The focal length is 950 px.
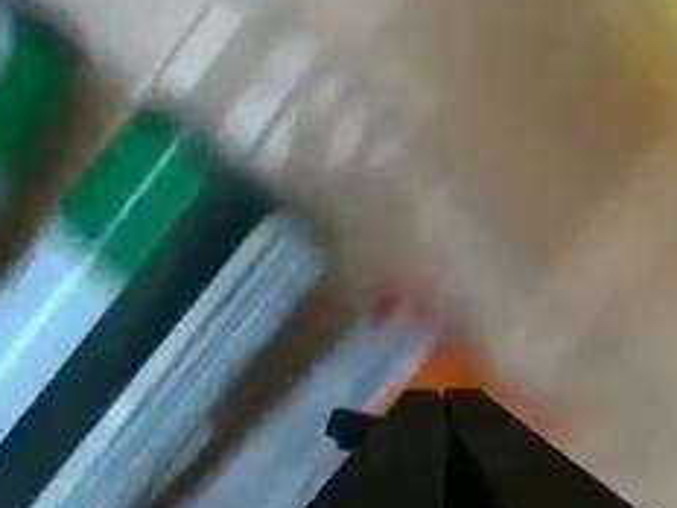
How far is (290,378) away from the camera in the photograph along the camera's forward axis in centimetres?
15.5

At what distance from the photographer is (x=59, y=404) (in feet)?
0.416

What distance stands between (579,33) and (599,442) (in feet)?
0.225

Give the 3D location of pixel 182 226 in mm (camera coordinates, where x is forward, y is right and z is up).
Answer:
(128, -21, 4)

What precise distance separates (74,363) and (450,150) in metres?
0.069

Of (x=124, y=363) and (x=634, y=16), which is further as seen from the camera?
(x=634, y=16)

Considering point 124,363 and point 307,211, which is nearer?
point 124,363

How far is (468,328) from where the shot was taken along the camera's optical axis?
15.8 centimetres

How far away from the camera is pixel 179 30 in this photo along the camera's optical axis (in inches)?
6.10

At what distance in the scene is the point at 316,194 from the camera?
6.15 inches

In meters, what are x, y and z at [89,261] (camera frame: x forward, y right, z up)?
(0.127, -0.033, -0.001)

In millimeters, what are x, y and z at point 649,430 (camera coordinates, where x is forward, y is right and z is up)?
(159, 53, -30)

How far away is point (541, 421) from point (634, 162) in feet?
0.152

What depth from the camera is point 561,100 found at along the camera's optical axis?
157 millimetres

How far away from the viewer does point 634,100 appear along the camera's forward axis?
15.7 cm

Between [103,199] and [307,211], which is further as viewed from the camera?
[307,211]

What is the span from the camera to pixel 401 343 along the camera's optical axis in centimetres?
14.7

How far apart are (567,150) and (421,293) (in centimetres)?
3.4

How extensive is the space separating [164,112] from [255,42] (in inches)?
0.74

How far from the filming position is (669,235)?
15.8 centimetres
